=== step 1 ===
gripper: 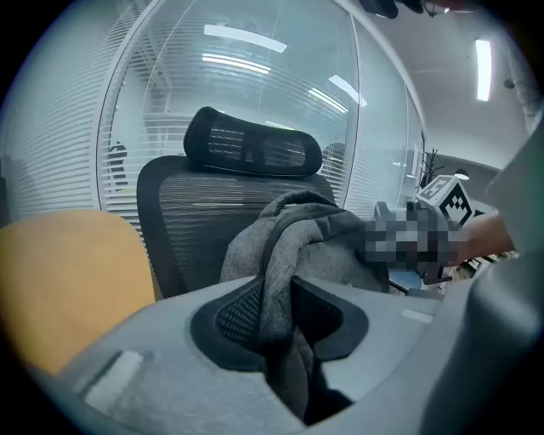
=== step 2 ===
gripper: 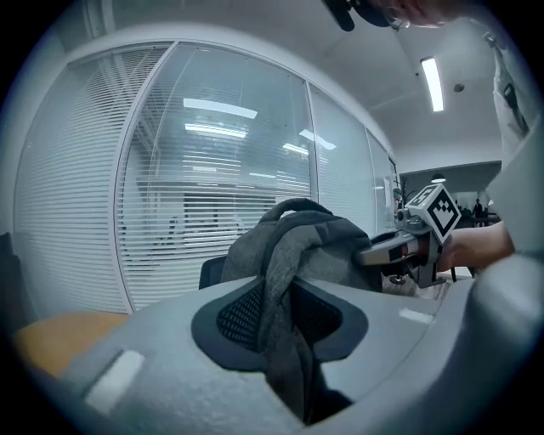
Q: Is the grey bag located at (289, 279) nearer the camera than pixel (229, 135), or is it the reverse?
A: the grey bag located at (289, 279)
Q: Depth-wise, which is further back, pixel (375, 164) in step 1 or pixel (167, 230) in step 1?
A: pixel (375, 164) in step 1
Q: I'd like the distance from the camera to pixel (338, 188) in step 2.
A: 925 mm
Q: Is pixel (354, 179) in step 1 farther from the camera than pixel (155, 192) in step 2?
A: yes
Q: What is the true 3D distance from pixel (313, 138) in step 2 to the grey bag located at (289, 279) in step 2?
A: 968 mm
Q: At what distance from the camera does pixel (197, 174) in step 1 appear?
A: 234 mm
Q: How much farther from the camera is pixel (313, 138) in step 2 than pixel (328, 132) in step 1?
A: 315 mm
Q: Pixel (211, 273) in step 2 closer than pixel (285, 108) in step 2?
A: yes
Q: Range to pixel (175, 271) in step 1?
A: 191 mm
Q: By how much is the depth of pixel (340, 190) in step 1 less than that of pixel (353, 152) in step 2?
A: 441 mm
